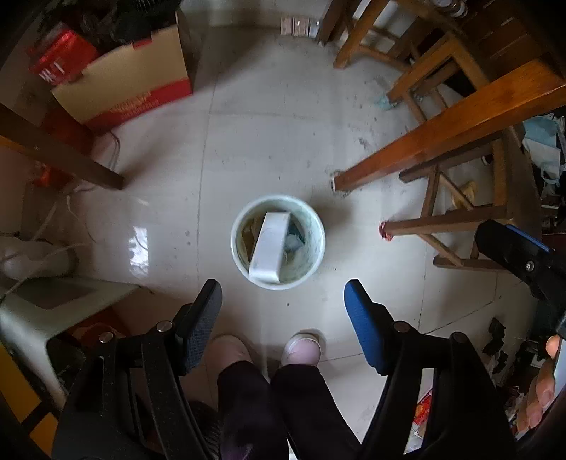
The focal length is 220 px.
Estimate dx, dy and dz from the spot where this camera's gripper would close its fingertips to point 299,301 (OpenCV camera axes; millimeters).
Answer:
(46, 172, 458)

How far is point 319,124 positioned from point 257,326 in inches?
24.98

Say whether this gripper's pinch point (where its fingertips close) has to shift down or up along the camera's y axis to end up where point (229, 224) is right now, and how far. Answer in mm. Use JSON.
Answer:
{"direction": "up", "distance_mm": 44}

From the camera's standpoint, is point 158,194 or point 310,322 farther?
point 310,322

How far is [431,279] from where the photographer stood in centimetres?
69.1

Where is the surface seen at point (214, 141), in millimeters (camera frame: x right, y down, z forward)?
(-198, -250, 567)

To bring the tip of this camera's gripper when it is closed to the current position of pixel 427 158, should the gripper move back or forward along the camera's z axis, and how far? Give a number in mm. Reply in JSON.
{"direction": "forward", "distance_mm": 161}

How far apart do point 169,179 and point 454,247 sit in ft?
3.605

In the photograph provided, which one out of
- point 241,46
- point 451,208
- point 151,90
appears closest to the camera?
point 151,90

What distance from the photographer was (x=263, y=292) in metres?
0.571

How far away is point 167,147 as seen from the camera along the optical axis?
53.9cm

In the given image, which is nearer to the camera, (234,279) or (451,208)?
(234,279)

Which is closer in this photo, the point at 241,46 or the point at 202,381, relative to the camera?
the point at 202,381

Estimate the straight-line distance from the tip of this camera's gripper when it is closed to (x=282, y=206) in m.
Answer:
0.348

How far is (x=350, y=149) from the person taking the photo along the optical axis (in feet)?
2.115

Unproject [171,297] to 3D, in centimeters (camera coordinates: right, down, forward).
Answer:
(-31.1, 19.1, 52.3)

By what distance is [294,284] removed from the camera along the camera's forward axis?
1.325 ft

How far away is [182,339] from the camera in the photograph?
7.0cm

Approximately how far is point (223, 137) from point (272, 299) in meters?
0.477

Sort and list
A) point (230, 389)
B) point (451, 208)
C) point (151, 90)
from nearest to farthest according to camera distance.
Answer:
point (230, 389)
point (151, 90)
point (451, 208)

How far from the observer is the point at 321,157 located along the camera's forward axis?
2.047 ft

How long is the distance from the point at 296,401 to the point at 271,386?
3.68 inches

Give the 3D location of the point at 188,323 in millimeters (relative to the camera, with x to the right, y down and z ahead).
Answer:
(-40, 40, 79)

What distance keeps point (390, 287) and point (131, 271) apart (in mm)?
810

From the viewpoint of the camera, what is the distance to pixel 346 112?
65.2cm

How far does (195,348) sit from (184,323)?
0.46 inches

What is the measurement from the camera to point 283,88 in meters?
0.614
